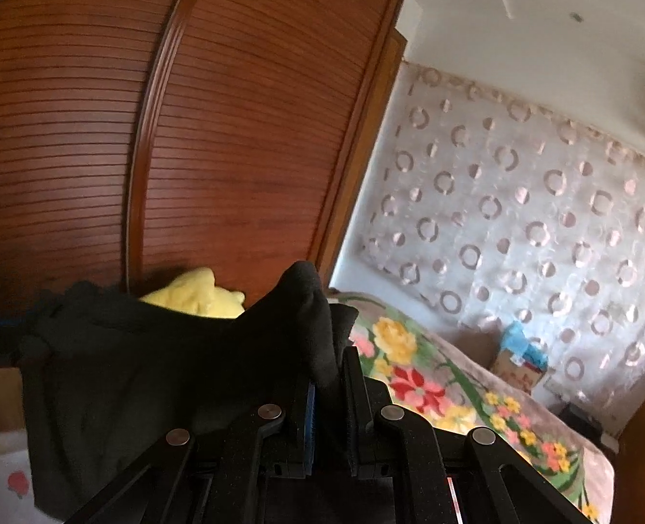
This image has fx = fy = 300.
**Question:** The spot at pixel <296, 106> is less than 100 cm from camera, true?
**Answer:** Yep.

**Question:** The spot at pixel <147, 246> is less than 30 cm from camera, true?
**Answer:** Nope.

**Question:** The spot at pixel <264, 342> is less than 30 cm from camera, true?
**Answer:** Yep.

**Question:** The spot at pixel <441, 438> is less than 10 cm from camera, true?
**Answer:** Yep.

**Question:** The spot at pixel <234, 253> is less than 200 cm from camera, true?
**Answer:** Yep.

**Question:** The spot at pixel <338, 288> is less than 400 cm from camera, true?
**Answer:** Yep.

